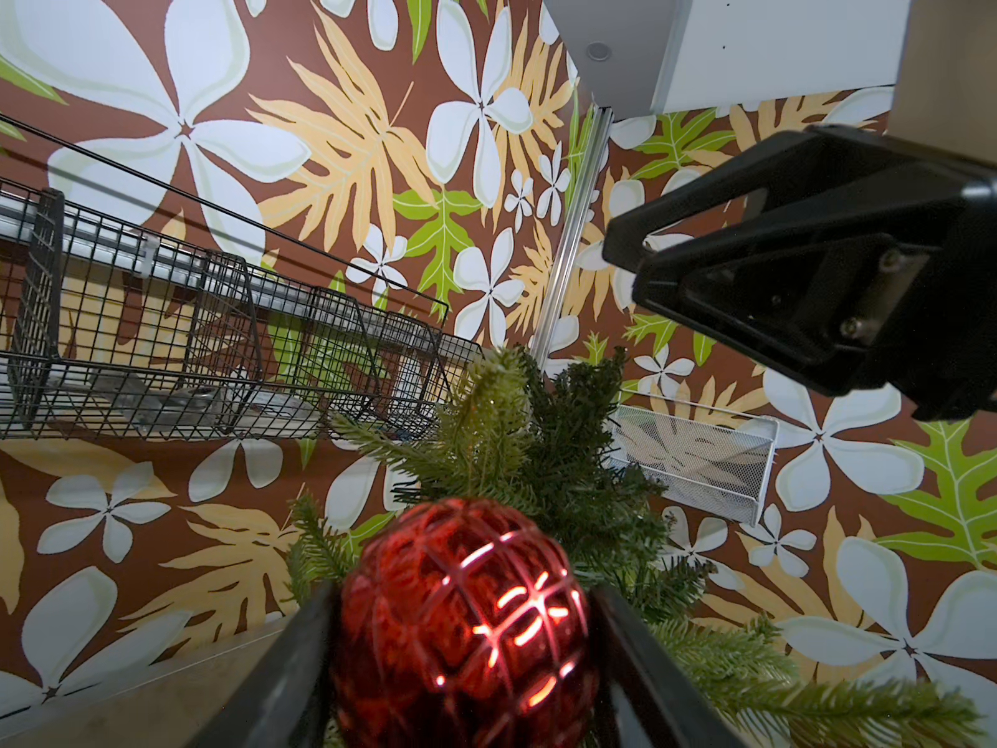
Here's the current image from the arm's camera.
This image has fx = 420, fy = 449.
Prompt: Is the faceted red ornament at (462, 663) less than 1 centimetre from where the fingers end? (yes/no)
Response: no

